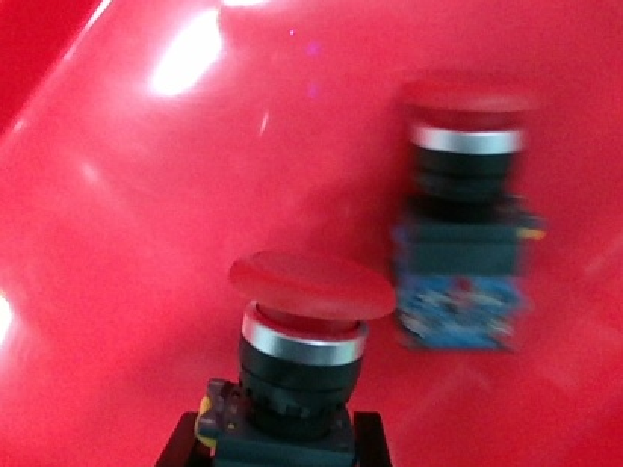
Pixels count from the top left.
The red button at pixel <295, 309> lies at roughly 0.129 m from the camera.
The tray floor at pixel <56, 233> lies at roughly 0.193 m from the camera.
Pixel <357, 319> lies at roughly 0.134 m from the camera.
Pixel <622, 165> lies at roughly 0.180 m from the camera.
Pixel <386, 123> lies at roughly 0.178 m from the camera.
Pixel <59, 165> lies at roughly 0.186 m from the camera.
The distance between the lens and pixel <372, 278> is 0.145 m.
